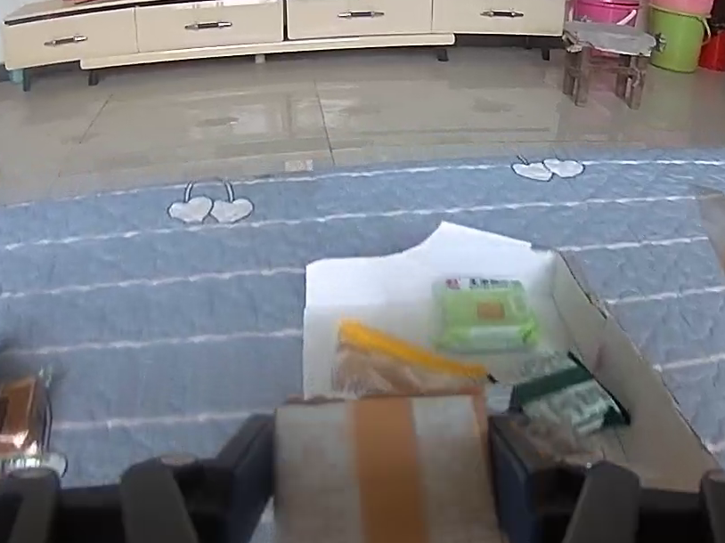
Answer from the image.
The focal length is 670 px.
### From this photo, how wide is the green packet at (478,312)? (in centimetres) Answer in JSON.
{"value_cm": 5.3}

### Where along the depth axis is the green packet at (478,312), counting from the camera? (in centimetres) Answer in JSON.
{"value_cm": 36.3}

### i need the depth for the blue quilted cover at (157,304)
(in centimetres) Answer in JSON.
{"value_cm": 40.3}

